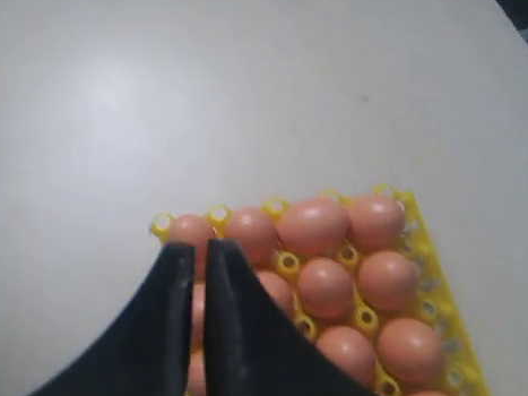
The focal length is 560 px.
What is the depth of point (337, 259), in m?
0.442
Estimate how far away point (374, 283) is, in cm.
42.0
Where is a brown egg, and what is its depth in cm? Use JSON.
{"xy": [407, 345], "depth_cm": 39.5}
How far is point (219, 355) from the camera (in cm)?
8.8
